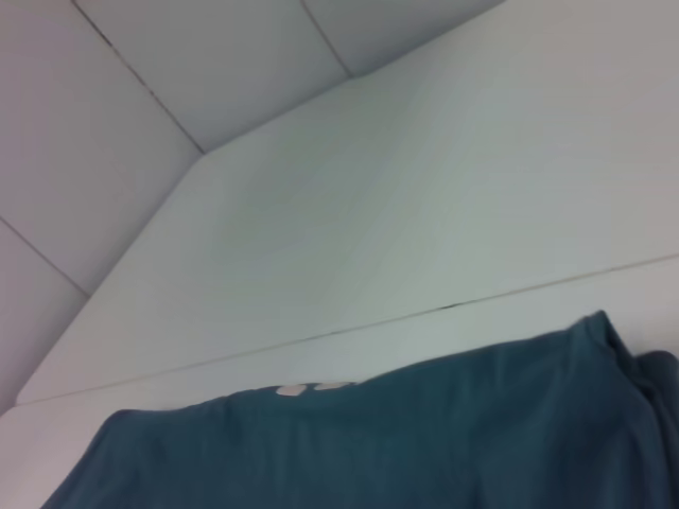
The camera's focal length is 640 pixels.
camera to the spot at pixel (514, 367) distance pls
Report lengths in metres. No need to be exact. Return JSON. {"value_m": 0.40}
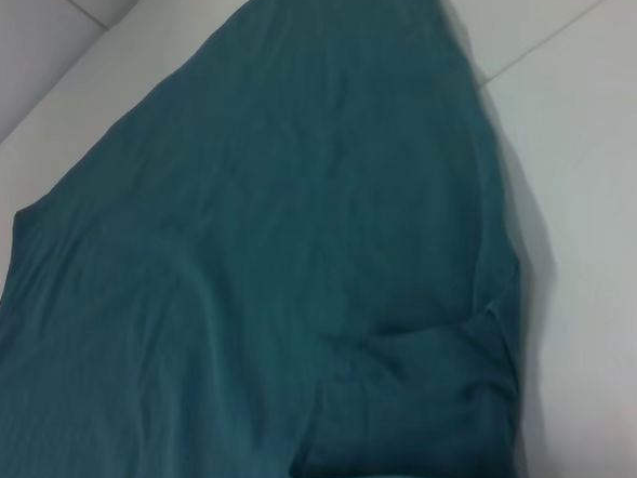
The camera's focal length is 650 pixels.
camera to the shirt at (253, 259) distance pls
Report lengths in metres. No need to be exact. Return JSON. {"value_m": 0.39}
